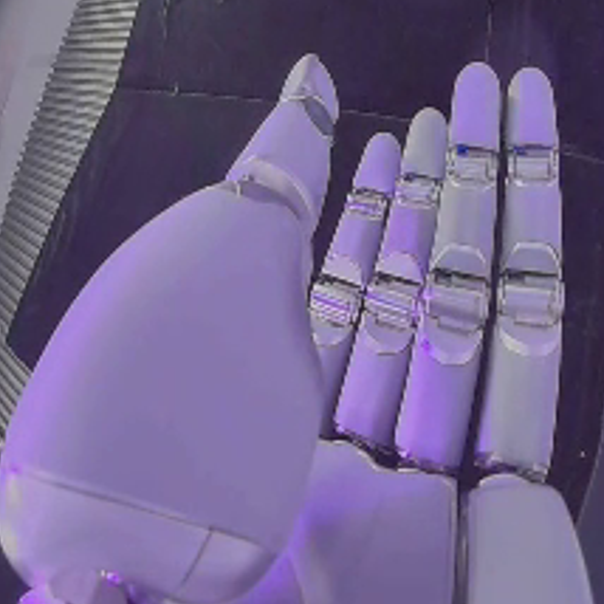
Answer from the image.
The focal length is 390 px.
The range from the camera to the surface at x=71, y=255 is 37.0 in.
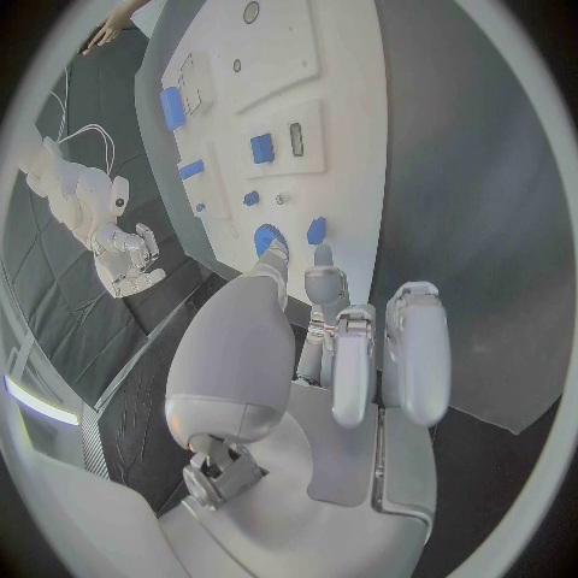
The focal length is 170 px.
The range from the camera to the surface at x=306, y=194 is 6.4 in.
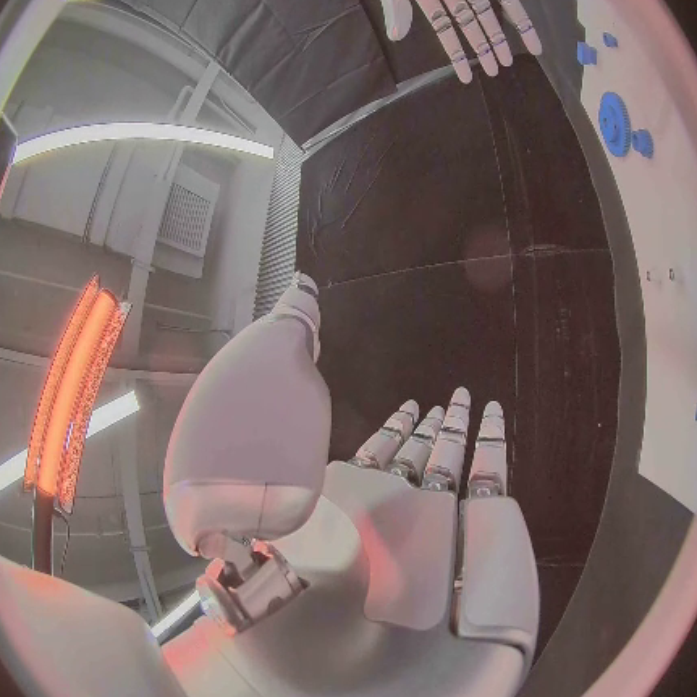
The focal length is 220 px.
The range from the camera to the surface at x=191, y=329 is 64.0 in.
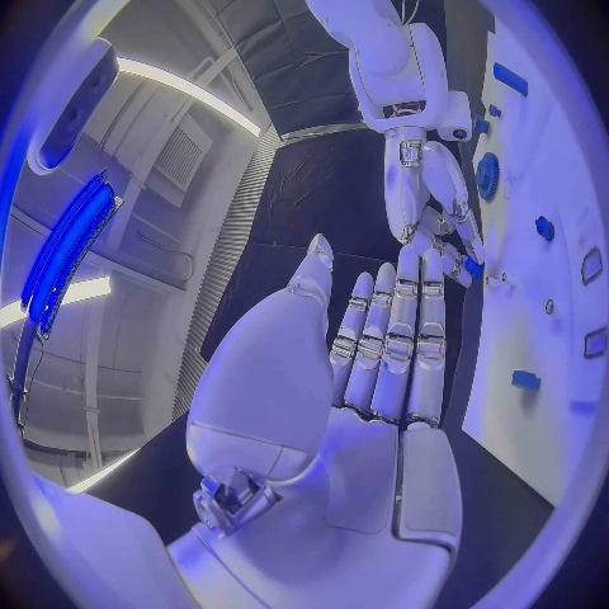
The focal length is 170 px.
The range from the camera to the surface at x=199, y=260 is 55.6 in.
